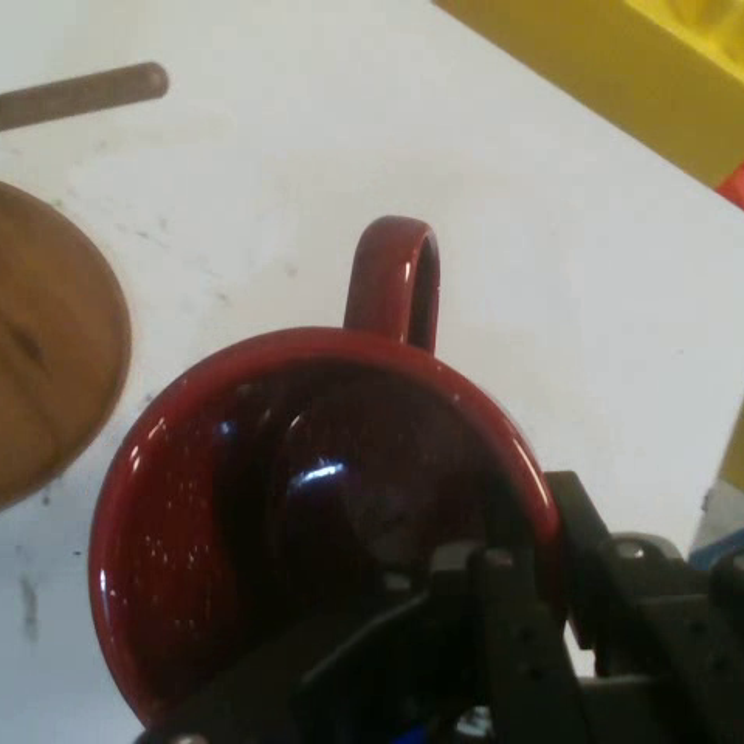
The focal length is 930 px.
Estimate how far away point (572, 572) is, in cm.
15.4
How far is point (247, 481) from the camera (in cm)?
22.3
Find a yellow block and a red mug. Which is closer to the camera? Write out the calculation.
Yellow block: pixel (696, 76), depth: about 79.1 cm
Red mug: pixel (304, 468), depth: about 23.3 cm
Depths: 23.3 < 79.1
Answer: red mug
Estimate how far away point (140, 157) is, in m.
0.440
